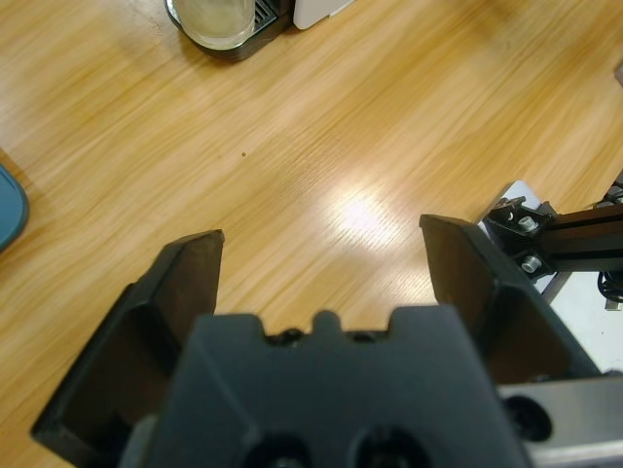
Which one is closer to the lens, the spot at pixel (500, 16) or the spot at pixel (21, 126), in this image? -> The spot at pixel (21, 126)
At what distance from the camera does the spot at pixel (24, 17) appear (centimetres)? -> About 24.0 cm
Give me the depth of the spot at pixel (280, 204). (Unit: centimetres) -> About 27.9 cm
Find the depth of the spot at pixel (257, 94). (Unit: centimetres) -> About 28.0 cm
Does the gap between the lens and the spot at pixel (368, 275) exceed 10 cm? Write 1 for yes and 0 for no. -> 1
